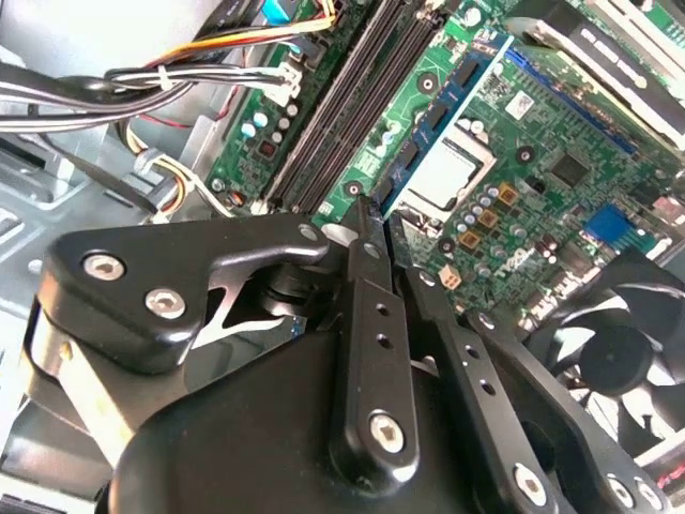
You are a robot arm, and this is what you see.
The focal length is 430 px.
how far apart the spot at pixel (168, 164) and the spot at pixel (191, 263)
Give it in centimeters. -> 17.6 centimeters
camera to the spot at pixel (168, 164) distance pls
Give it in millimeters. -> 240 millimeters
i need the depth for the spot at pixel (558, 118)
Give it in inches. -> 9.6 inches
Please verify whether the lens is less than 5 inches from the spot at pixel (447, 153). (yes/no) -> no
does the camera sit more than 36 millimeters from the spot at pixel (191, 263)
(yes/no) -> yes
